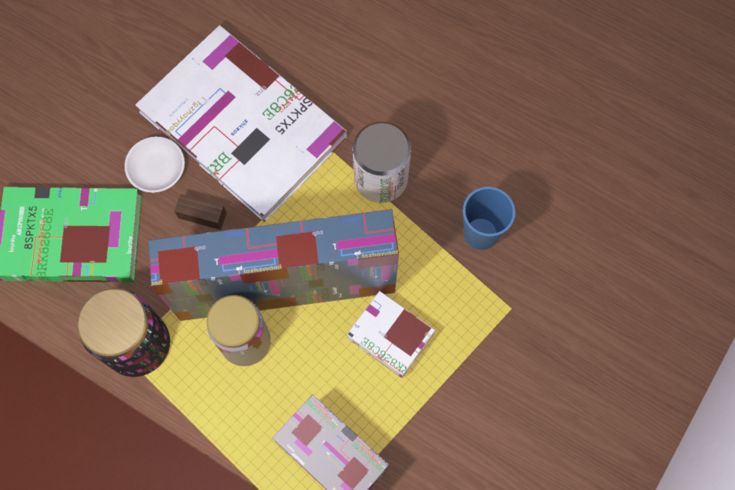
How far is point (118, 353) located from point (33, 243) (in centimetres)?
25.1

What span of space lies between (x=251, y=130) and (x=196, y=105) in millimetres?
86

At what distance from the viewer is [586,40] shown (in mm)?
1410

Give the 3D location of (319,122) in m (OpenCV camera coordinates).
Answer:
(-0.065, -0.167, 1.343)

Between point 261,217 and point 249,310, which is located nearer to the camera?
point 249,310

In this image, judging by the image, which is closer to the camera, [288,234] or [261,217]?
[288,234]

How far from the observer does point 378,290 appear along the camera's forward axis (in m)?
1.273

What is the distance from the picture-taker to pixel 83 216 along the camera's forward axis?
130.5 cm

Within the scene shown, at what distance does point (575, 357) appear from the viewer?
127.5 centimetres

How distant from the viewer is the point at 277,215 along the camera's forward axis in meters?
1.330

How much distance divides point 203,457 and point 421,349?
2.887ft

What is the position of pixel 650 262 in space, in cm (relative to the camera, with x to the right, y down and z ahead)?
(37.8, 2.4, 131.2)

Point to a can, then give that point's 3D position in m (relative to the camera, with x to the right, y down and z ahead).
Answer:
[381, 161], at (0.018, -0.104, 1.234)

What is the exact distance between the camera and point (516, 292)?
1.300 meters

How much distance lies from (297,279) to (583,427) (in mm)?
413

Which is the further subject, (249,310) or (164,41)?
(164,41)

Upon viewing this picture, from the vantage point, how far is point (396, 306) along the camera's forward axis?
49.74 inches

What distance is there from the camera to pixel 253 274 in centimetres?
112.4
